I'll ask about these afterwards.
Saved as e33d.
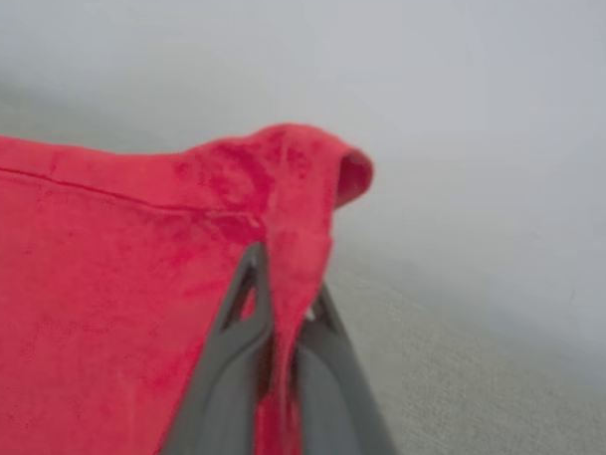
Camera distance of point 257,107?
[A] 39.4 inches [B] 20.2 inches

[B]

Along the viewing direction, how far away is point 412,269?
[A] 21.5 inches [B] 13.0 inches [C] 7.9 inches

[A]

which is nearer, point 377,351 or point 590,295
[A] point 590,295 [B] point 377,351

[B]

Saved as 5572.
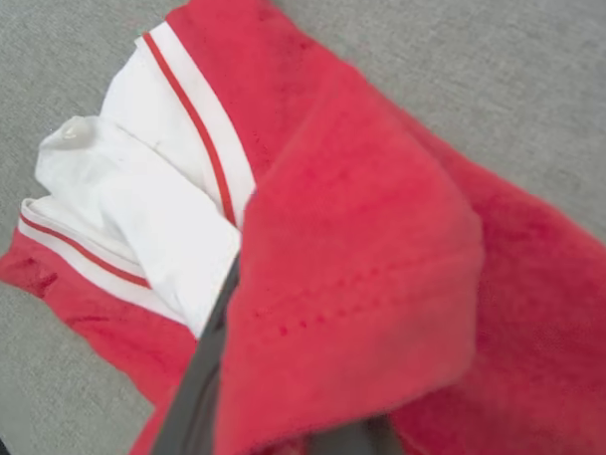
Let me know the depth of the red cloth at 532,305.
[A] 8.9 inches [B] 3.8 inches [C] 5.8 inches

[C]

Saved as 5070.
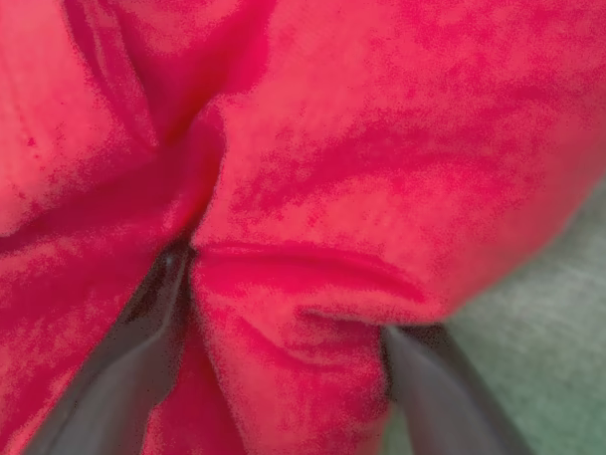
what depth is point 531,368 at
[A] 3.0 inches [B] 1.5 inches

[A]

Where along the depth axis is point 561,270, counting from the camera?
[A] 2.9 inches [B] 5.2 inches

[A]

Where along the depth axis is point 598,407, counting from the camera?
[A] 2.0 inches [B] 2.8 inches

[B]

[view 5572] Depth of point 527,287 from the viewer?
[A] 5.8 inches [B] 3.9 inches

[A]

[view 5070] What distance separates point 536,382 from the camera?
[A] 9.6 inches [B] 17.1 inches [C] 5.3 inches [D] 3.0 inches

[D]

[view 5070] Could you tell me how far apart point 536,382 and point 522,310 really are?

0.4 inches.

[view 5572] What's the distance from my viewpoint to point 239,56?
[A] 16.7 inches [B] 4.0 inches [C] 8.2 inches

[C]

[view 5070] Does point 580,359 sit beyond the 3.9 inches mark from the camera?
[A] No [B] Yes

[A]

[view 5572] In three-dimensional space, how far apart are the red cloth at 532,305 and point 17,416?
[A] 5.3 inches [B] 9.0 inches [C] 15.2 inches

[B]

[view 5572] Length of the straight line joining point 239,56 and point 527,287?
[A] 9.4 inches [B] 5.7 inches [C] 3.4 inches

[B]

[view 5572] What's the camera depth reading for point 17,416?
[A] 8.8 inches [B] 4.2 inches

[A]

